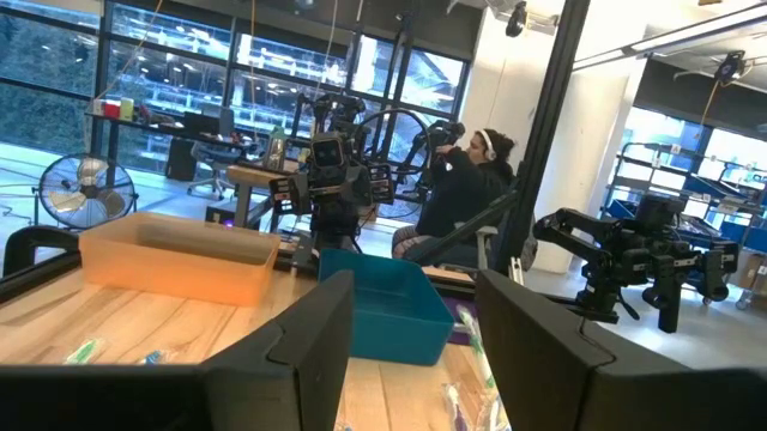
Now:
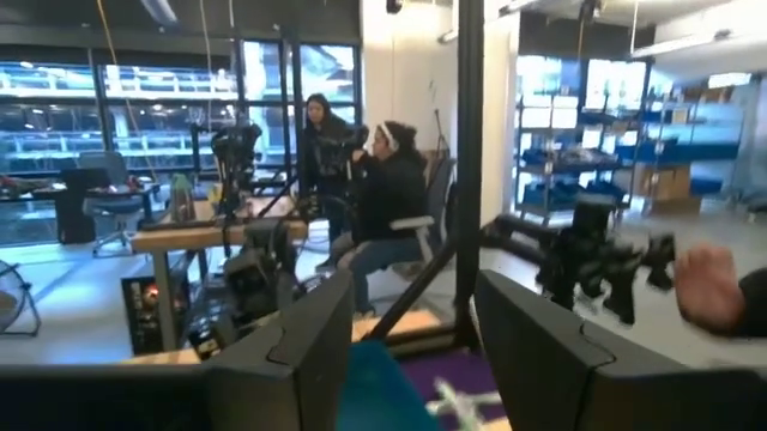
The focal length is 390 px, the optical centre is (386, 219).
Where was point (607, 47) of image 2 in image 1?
[740, 117]
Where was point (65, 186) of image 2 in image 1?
[184, 126]
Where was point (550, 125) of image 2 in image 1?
[650, 179]
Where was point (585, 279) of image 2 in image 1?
[632, 275]
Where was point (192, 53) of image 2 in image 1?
[316, 37]
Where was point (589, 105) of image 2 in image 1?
[701, 174]
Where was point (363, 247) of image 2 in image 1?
[423, 239]
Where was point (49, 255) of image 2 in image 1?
[156, 183]
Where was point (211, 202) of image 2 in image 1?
[298, 161]
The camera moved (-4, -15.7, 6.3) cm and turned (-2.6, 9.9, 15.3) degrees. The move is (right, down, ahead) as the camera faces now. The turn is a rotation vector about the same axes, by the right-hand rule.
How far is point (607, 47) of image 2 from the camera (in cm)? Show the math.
Match in image 1: (740, 117)
Lens distortion: small
Without the rotation = (740, 117) rotated by (2.6, -9.9, -15.3) degrees = (602, 39)
Parallax in y = 39 - 47 = -8 px, too small to triangulate
Estimated depth ≈ 489.7 cm
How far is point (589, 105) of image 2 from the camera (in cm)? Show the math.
Match in image 1: (701, 174)
Lens distortion: small
Without the rotation = (701, 174) rotated by (2.6, -9.9, -15.3) degrees = (584, 97)
Parallax in y = 97 - 105 = -8 px, too small to triangulate
Estimated depth ≈ 499.7 cm
